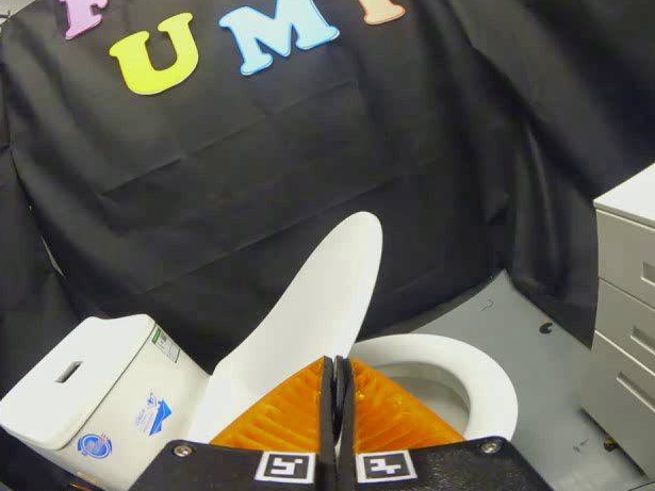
What's the depth to pixel (608, 167)?
68.2 centimeters

what is distance of the white cistern seen at (99, 380) to the camera
34.1 centimeters

What's the depth to pixel (196, 133)?
101.0 centimeters

Give the depth of pixel (197, 322) relative to the camera.
115.6 centimeters

Which is further off, pixel (584, 23) or pixel (120, 47)?
pixel (120, 47)

Judge whether pixel (473, 271) lies more than 200 centimeters away from the camera. True or false?
false

the camera and pixel (118, 404) more than 15 centimeters apart? True or false?
true

